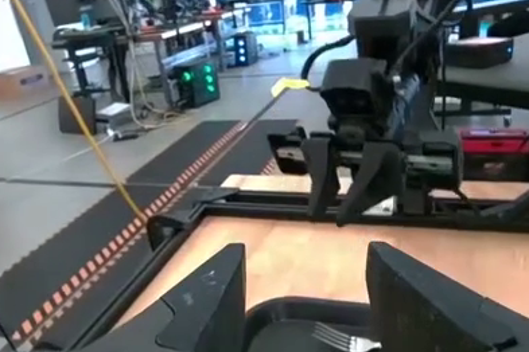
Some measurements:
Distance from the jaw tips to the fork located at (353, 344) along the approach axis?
approximately 30.8 centimetres

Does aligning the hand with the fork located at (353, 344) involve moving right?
yes

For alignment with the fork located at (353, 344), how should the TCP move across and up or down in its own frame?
right by 8.7 centimetres, down by 27.3 centimetres

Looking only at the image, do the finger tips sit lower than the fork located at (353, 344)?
no

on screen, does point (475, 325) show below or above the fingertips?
below

